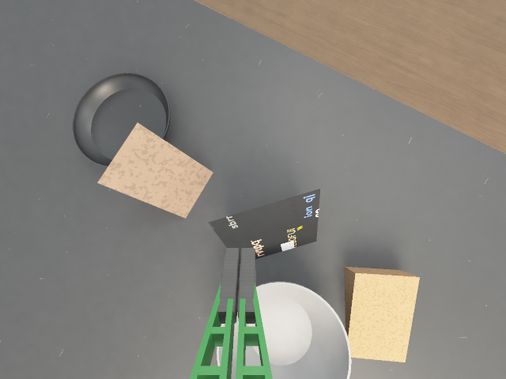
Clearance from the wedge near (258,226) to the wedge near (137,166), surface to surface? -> 4.2 cm
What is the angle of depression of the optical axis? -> 80 deg
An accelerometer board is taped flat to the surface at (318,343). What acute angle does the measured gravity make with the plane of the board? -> 44 deg
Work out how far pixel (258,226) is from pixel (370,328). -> 14.2 cm
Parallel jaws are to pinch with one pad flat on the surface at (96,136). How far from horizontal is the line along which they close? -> 90 deg
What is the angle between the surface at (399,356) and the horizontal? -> 18 deg
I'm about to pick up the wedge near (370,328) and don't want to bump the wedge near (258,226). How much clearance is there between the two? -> 3.6 cm
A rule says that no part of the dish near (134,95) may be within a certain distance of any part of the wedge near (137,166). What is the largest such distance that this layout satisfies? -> 0.6 cm
